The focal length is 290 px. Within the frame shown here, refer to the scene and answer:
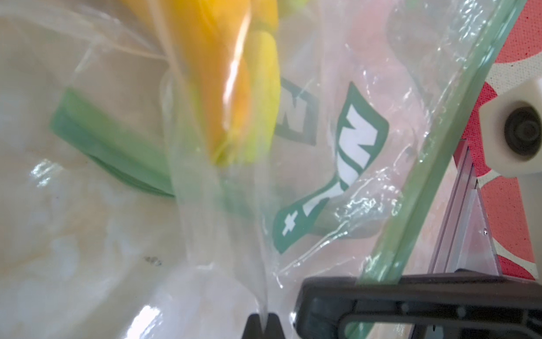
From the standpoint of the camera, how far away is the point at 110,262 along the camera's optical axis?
0.105m

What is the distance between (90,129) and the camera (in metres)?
0.100

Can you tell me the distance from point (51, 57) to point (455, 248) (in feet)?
1.412

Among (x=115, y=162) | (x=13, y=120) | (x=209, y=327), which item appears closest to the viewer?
(x=13, y=120)

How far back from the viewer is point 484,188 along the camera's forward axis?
462 mm

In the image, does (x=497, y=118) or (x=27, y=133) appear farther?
(x=497, y=118)

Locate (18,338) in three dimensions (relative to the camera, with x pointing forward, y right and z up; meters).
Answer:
(0.087, -0.075, -0.047)

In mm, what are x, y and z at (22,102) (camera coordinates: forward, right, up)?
(87, -76, 19)

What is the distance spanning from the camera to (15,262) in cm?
8.7

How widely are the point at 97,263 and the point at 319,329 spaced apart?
0.257 feet

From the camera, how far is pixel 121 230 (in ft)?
0.351

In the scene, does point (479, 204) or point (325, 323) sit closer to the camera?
point (325, 323)

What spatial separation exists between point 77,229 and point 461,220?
43.3 cm

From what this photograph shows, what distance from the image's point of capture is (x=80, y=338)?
9.8 cm

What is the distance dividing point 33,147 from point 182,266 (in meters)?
0.067

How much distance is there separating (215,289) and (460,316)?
3.70 inches

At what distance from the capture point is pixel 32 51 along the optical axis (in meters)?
0.088

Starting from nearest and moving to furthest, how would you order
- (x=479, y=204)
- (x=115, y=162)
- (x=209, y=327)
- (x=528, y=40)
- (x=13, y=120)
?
1. (x=13, y=120)
2. (x=115, y=162)
3. (x=209, y=327)
4. (x=528, y=40)
5. (x=479, y=204)

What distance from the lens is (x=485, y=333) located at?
9.4 cm

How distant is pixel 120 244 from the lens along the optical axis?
0.107 m

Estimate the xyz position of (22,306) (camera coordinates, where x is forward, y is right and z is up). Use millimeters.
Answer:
(88, -75, -39)

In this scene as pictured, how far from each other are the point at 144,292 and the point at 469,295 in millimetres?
110

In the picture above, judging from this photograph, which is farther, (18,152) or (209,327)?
(209,327)
